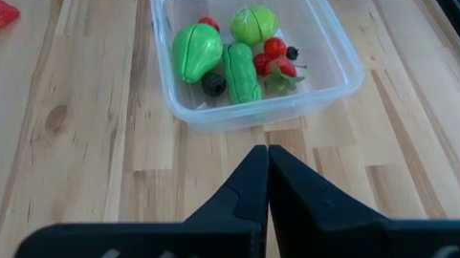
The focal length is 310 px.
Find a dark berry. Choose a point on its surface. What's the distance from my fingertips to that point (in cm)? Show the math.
Where the fingertips would meet: pixel (270, 158), depth ≈ 10.9 cm
Dark berry: pixel (213, 83), depth ≈ 31.4 cm
Forward = object depth - fingertip depth = 31.4 - 10.9 = 20.5 cm
Right of the fingertips ≈ -3.8 cm
Down from the fingertips ≈ -4.1 cm
Straight-line distance = √(forward² + right² + down²) = √(20.5² + (-3.8)² + (-4.1)²) = 21.2 cm
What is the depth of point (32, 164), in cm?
27.1
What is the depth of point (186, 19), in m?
0.341
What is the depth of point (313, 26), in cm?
32.7
